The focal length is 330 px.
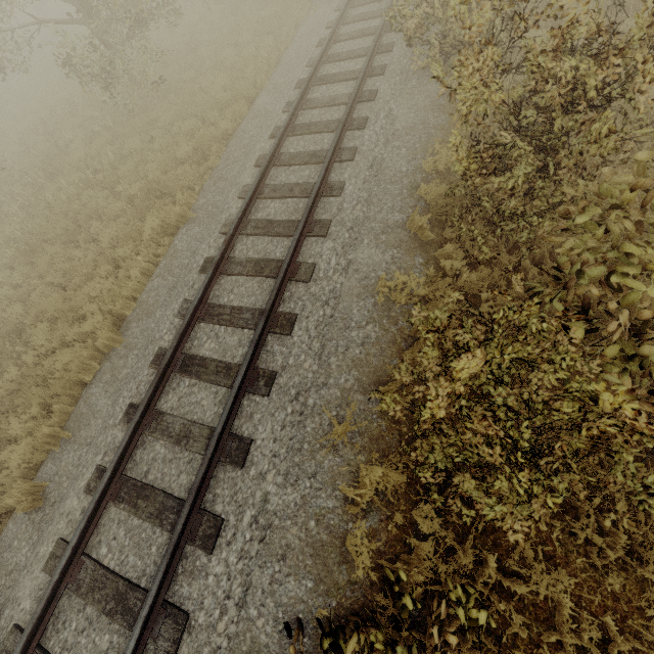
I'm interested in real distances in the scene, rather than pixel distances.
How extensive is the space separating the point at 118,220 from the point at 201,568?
9004 mm

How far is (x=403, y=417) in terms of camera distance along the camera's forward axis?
4.53 metres

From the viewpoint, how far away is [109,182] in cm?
1010

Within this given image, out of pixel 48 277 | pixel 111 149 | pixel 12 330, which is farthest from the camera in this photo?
pixel 111 149

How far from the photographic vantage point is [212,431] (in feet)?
16.1

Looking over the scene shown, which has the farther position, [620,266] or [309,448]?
[309,448]

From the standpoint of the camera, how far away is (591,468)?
3.75 m

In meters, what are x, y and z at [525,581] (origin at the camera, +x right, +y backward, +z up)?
(2.29, -3.77, -2.94)

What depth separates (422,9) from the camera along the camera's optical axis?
638 cm

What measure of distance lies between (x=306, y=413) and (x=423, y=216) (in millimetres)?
4187

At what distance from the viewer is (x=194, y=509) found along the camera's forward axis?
174 inches

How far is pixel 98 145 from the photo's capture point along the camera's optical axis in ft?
37.9

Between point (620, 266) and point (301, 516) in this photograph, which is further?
point (301, 516)

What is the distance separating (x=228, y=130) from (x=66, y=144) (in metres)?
7.85

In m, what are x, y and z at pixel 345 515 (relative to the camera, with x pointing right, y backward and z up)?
(0.24, -4.18, -2.41)

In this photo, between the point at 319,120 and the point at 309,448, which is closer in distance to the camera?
the point at 309,448

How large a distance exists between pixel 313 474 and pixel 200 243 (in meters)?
5.51

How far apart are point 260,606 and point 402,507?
2.07m

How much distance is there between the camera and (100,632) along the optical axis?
13.5ft

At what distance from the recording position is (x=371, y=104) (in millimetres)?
7719

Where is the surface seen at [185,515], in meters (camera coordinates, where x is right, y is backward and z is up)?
(-1.84, -4.26, -2.46)

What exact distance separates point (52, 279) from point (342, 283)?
8.25m

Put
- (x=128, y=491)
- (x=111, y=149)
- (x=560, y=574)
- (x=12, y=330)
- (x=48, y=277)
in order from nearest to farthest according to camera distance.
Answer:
(x=560, y=574), (x=128, y=491), (x=12, y=330), (x=48, y=277), (x=111, y=149)
